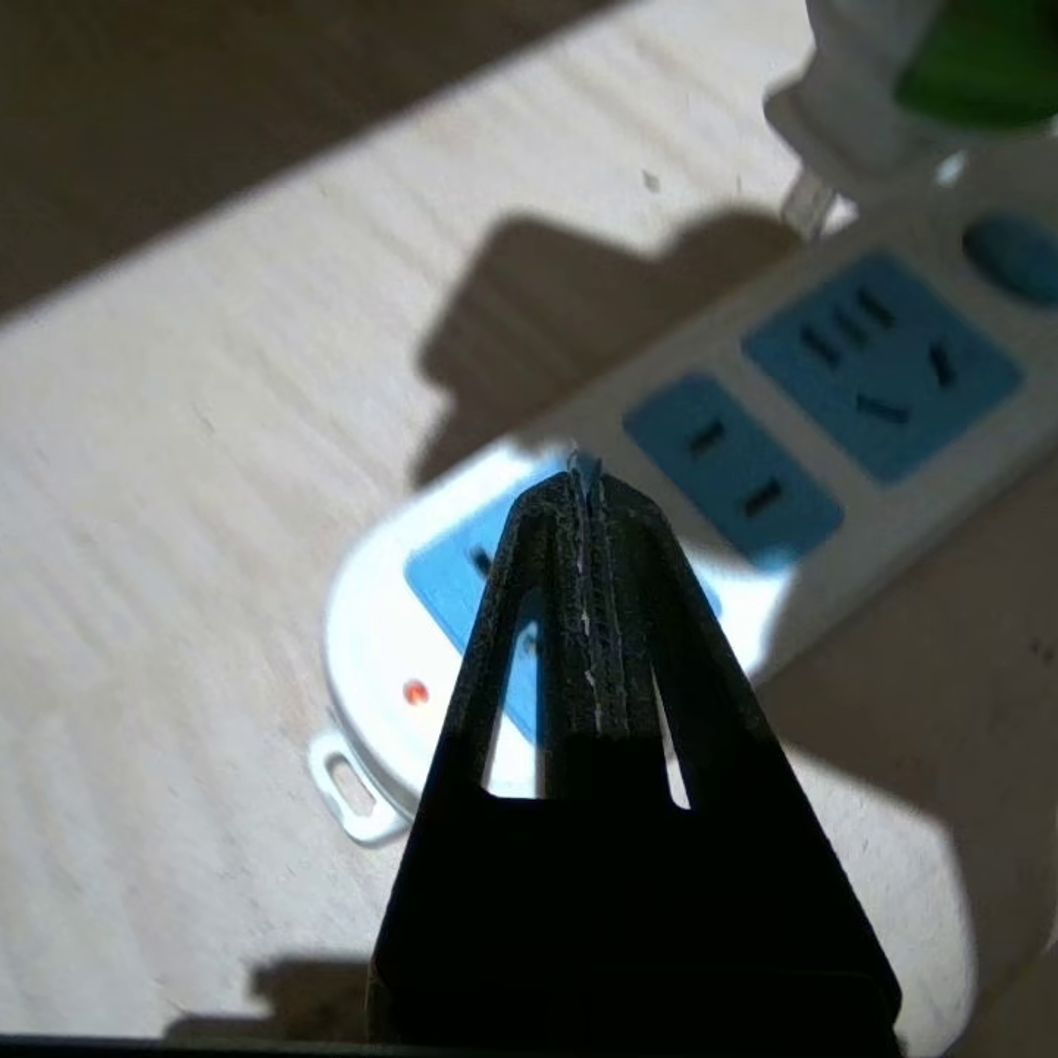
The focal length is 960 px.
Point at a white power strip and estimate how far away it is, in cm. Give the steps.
Pixel: (904, 362)
Endpoints: (663, 341), (837, 618)
Size in pixels = √((837 − 663)² + (618 − 341)²) = 327 px
Physical size ≈ 5.6 cm
Distance from the camera = focal length × physical size / size in pixels = 960 × 5.6 / 327 = 16.4 cm
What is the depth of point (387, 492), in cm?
18.7
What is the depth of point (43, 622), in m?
0.175
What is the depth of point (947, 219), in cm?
18.2
